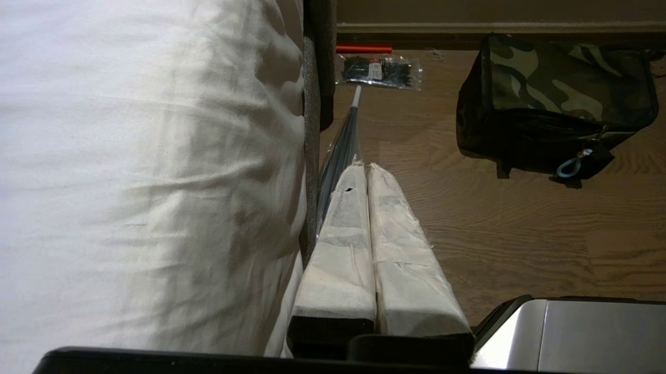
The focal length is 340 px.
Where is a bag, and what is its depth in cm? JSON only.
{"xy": [558, 97], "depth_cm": 62.8}
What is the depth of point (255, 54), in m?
0.240
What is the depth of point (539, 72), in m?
0.646
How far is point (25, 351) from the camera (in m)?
0.130
